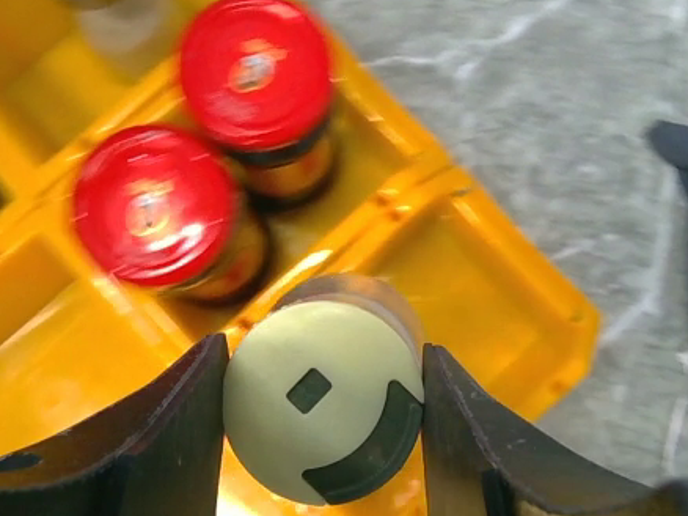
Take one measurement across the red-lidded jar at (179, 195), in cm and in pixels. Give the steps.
Real size ≈ 6.0 cm
Edges: (156, 287), (194, 138)
Size in the image = √((194 − 156)² + (287 − 138)²) = 154 px
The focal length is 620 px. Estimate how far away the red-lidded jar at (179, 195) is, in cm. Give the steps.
Distance from the camera = focal length × real size / size in the image = 620 × 6.0 / 154 = 24.2 cm
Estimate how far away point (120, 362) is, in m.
0.367
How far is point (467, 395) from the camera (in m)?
0.107
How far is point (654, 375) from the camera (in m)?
0.368
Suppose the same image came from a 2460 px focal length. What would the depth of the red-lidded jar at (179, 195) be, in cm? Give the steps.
Distance from the camera = focal length × real size / size in the image = 2460 × 6.0 / 154 = 95.8 cm
